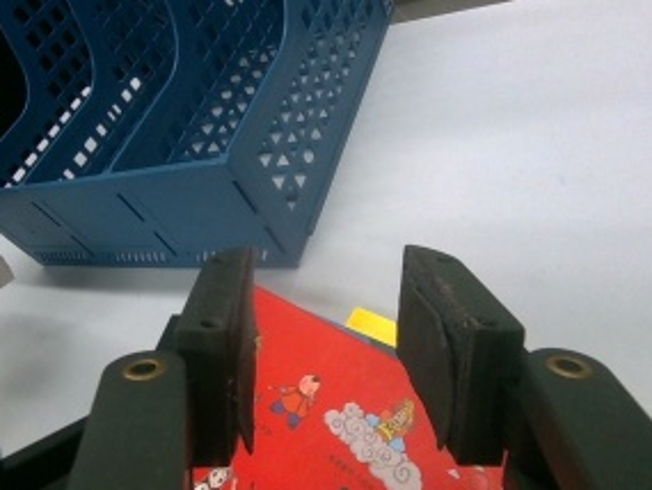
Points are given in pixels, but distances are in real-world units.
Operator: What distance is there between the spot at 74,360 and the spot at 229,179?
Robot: About 18.0 cm.
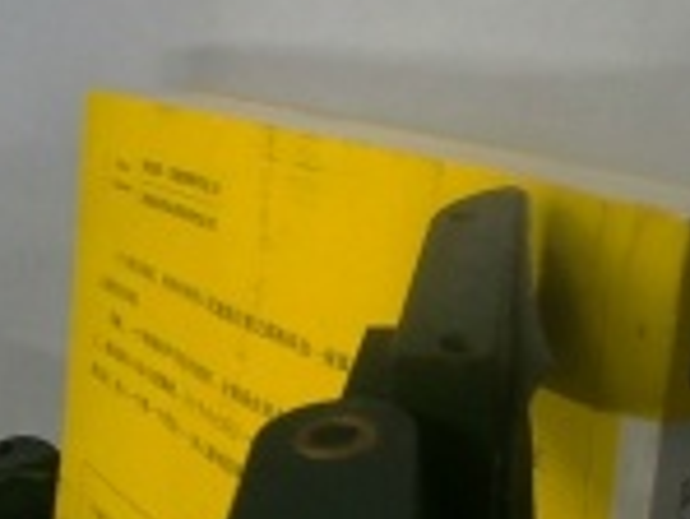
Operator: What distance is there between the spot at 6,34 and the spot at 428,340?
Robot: About 24.0 cm.
